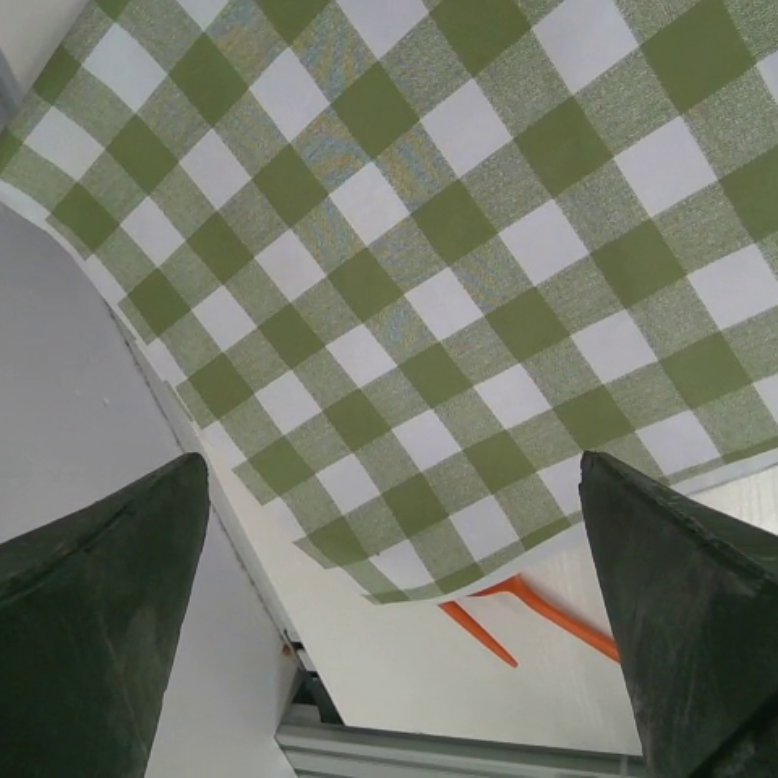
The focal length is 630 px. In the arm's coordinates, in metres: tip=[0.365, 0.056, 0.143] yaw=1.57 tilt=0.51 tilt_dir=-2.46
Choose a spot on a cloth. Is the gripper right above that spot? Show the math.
Cloth: at (427, 250)
Where the gripper would land: (500, 295)
Error right in the picture: about -0.030 m
Error up in the picture: about 0.016 m
Picture right, in the arm's axes = (cos(yaw), sin(yaw)) = (cos(1.57), sin(1.57)) = (0.001, 1.000)
Picture up, in the arm's axes = (-sin(yaw), cos(yaw)) = (-1.000, 0.001)
Move = error right * picture right + error up * picture up = -0.030 * (0.001, 1.000) + 0.016 * (-1.000, 0.001) = (-0.016, -0.030) m
Target = tip + move = (0.365, 0.056) + (-0.016, -0.030) = (0.349, 0.026) m
Length of the move = sqrt((-0.016)^2 + (-0.030)^2) = 0.034 m
Lined up (within 0.02 m)? 0.034 >= 0.02, so no
